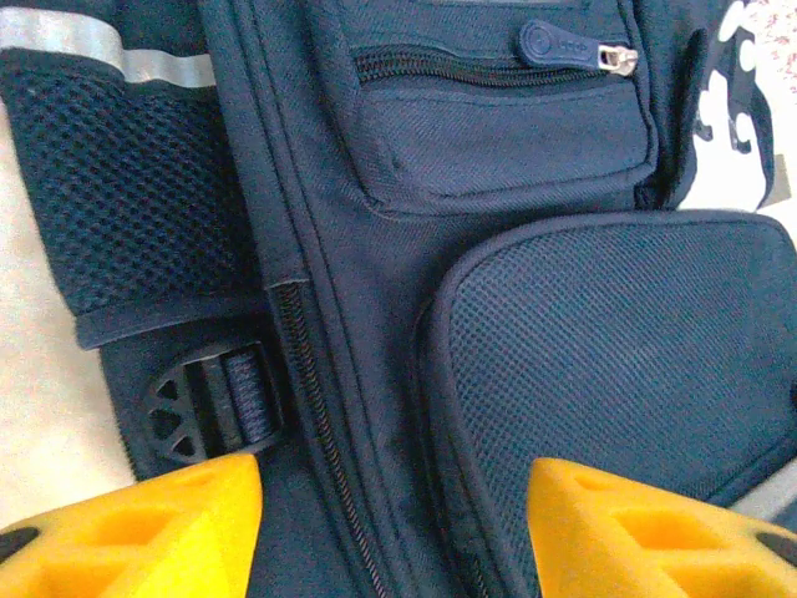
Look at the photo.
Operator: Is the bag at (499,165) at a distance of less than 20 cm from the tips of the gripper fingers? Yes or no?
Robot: yes
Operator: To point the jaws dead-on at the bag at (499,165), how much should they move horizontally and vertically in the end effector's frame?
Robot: 3.2 cm right and 4.5 cm up
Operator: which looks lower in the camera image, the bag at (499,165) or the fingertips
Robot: the fingertips
